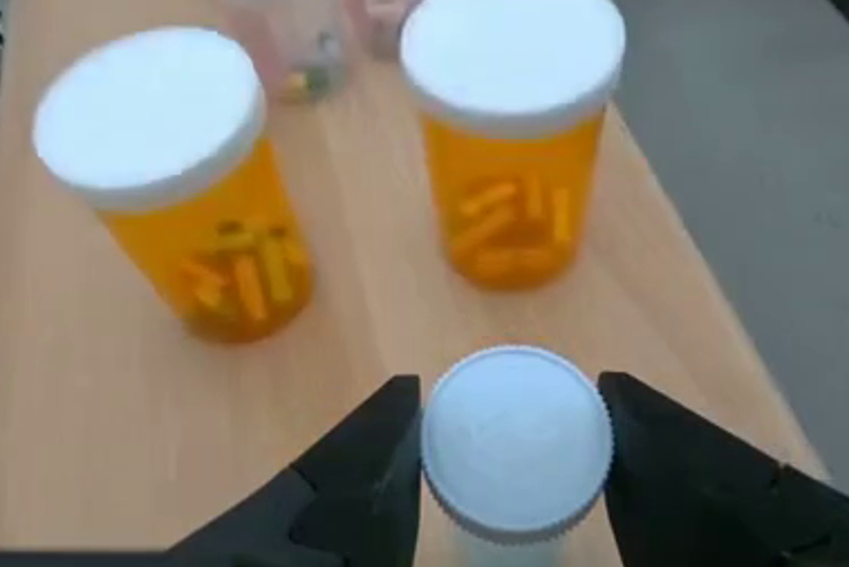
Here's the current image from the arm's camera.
Were the photo reflected across its horizontal midline, where would the orange medicine bottle near (x=151, y=142) end up, right or left?
=> left
With x set to the cap near (x=514, y=36)'s center column, would img[:, :x] contain the orange medicine bottle near (x=151, y=142)'s center?
=> yes
To crop the cap near (x=514, y=36) out of the photo while keeping the orange medicine bottle near (x=151, y=142), which edge should you trim from: bottom or top?
=> top
